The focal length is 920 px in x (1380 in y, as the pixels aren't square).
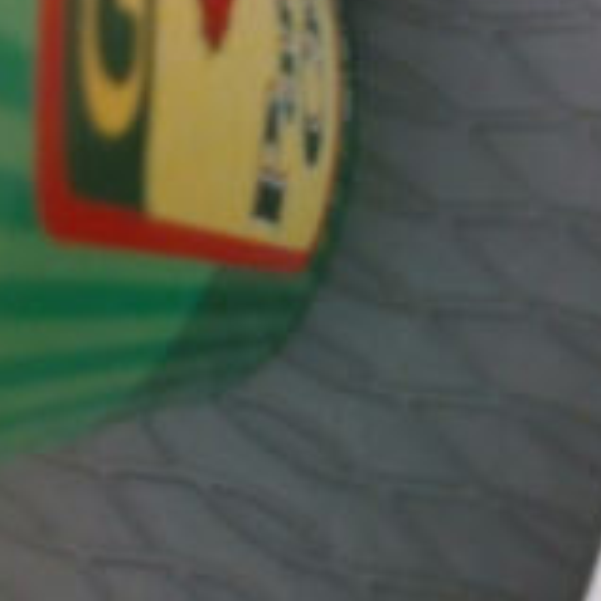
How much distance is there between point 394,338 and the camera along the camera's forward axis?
142 millimetres

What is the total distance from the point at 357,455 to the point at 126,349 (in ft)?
0.195

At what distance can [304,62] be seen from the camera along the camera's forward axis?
0.369ft

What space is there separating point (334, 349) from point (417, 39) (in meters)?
0.034

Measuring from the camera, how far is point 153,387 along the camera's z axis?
0.105 meters

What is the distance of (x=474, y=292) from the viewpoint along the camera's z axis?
0.138 m

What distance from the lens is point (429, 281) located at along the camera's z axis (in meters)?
0.140

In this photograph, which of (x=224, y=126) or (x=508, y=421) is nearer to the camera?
(x=224, y=126)

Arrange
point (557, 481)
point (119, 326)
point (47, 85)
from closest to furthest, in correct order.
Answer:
1. point (47, 85)
2. point (119, 326)
3. point (557, 481)

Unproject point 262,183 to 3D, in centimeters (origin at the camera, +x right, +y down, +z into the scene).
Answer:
(-0.4, -0.9, 10.4)

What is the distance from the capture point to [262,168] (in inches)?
4.06

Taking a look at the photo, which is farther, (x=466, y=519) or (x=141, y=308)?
(x=466, y=519)

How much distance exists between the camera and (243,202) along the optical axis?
10.1 cm

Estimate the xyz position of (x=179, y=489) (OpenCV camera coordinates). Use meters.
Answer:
(-0.020, 0.020, 0.151)

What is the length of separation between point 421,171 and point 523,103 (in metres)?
0.016

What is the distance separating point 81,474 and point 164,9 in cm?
9.0

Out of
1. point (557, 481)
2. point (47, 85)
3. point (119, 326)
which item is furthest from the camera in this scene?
point (557, 481)

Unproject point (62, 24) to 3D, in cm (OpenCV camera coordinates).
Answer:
(-1.7, -1.3, 6.6)

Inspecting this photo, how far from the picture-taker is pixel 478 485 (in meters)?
0.138

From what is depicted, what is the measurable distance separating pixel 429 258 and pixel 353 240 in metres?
0.012

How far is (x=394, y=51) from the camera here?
0.464 feet

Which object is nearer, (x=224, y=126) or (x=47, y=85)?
(x=47, y=85)
